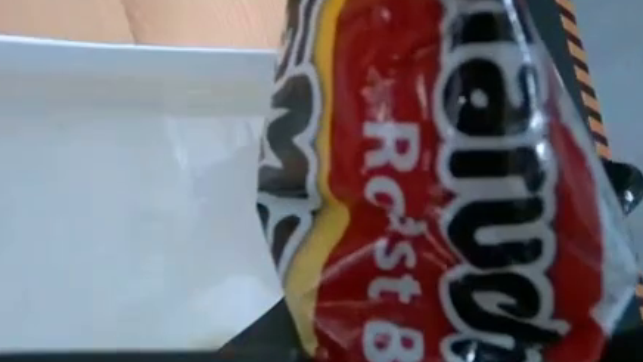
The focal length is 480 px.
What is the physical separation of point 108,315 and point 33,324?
25 mm

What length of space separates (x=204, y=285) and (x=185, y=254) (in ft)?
0.045

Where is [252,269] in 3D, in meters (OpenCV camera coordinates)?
(-0.026, 0.034, 0.185)

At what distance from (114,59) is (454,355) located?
16.4 centimetres

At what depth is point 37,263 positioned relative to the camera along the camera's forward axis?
0.564 feet

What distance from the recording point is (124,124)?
0.577 ft

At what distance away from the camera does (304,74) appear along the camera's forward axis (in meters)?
0.066

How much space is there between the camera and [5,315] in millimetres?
171

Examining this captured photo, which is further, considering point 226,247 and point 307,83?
point 226,247

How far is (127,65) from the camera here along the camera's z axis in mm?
175

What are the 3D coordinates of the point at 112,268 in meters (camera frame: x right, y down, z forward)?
(-0.074, 0.031, 0.175)

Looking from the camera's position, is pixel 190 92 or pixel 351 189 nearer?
pixel 351 189

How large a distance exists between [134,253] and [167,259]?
0.037 ft

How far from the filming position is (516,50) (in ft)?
0.172

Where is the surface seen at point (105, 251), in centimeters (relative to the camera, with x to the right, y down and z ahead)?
(-7.7, 2.5, 17.5)

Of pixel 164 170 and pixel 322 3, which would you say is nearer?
pixel 322 3

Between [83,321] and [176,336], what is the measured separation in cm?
3.2

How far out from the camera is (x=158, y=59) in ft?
0.580

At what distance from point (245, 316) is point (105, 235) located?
59 mm

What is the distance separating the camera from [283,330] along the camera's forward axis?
6.3 centimetres

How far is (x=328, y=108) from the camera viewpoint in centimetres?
6.3
